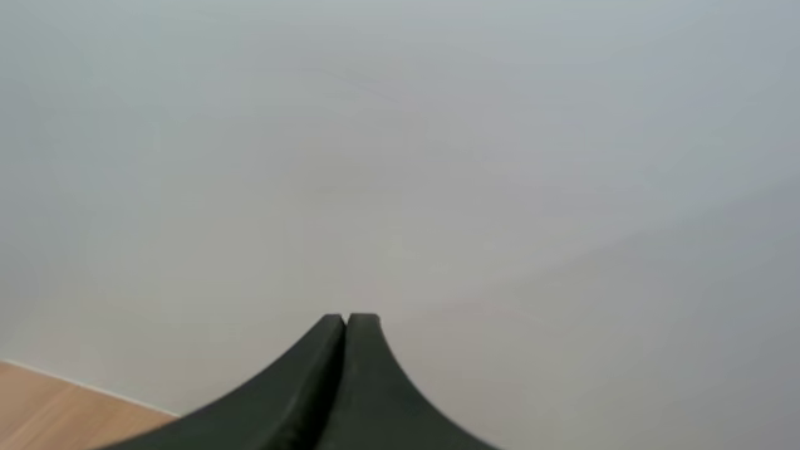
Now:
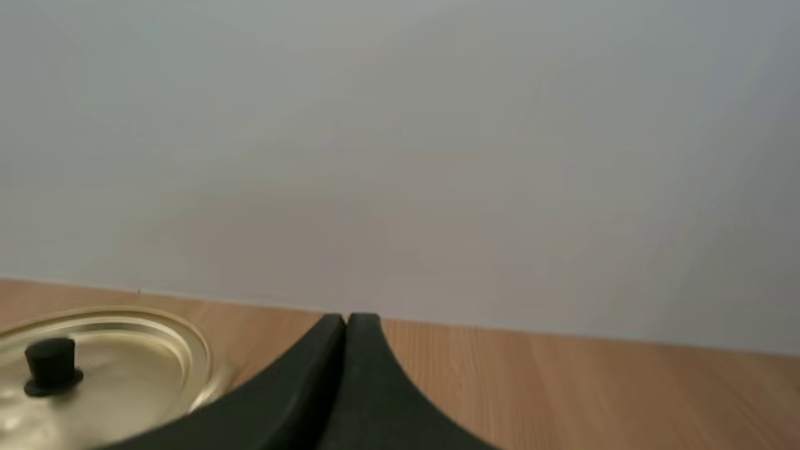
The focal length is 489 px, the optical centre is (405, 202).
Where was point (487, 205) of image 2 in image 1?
[577, 445]
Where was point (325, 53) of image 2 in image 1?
[397, 284]
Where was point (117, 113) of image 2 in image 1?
[181, 296]
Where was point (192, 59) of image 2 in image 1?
[252, 266]
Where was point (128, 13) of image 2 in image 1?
[183, 216]
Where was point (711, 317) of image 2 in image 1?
out of view
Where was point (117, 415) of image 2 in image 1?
out of view
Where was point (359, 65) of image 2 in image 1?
[436, 301]
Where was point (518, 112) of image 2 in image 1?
[628, 374]
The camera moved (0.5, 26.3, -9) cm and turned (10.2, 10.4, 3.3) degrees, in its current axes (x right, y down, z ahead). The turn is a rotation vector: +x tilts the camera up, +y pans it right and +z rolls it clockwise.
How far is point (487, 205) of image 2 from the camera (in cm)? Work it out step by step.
In image 1: (577, 445)
Lens distortion: small
Without the rotation = (577, 445) rotated by (-10.2, -10.4, -3.3) degrees = (512, 540)
Parallax in y = 540 - 205 = 335 px
Pixels from centre = 540 - 202 = 338 px
Depth = (focal length * move down - pixels from centre * move ahead) / parallax = (489 * 26.3 - 338 * (-9)) / 335 = (12860.7 - (-3042)) / 335 = 15902.7 / 335 = 47.5 cm
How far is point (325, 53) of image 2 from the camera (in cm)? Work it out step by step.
In image 1: (397, 284)
Lens distortion: small
Without the rotation = (397, 284) rotated by (-10.2, -10.4, -3.3) degrees = (312, 383)
Parallax in y = 383 - 53 = 330 px
Pixels from centre = 383 - 202 = 181 px
Depth = (focal length * move down - pixels from centre * move ahead) / parallax = (489 * 26.3 - 181 * (-9)) / 330 = (12860.7 - (-1629)) / 330 = 14489.7 / 330 = 43.9 cm
